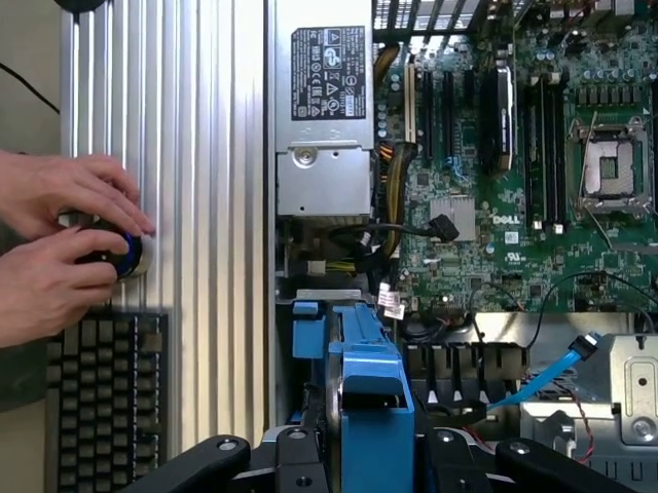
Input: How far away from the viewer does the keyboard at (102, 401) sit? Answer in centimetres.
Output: roughly 41.8 centimetres
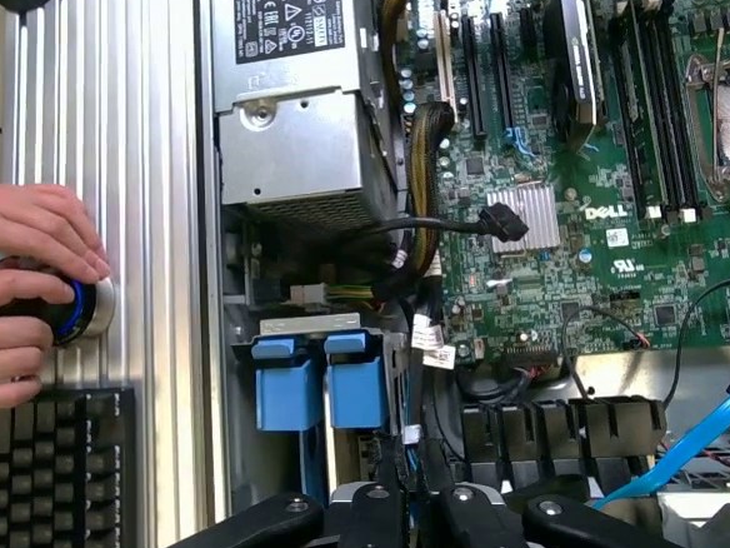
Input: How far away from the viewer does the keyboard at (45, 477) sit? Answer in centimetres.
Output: roughly 35.8 centimetres
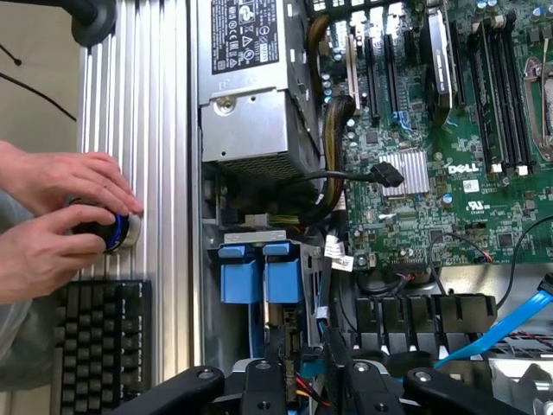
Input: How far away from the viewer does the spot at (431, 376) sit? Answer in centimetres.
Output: roughly 9.6 centimetres
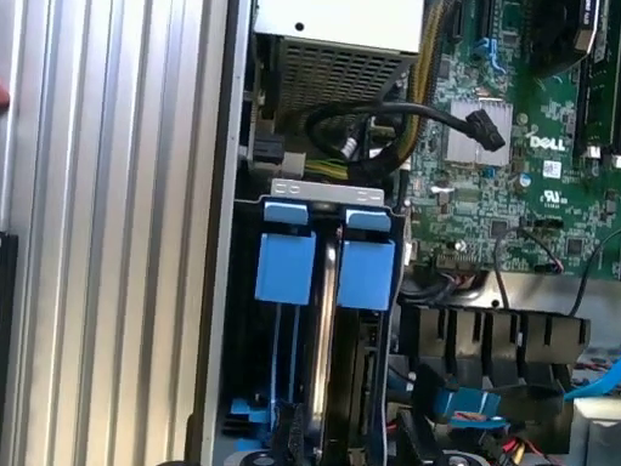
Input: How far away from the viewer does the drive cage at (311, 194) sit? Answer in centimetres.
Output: roughly 18.5 centimetres
